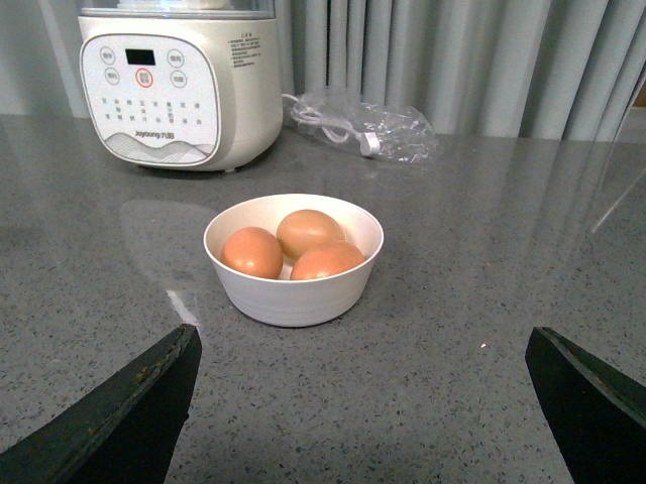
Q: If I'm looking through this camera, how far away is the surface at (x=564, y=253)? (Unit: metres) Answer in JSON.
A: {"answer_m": 0.344}
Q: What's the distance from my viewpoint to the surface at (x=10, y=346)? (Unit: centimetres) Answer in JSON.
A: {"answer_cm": 23.8}
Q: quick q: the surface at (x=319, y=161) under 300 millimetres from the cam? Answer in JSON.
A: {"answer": false}
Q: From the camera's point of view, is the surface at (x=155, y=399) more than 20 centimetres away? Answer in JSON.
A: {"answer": false}
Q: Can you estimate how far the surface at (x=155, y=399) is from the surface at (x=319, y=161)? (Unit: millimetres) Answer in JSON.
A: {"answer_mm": 478}
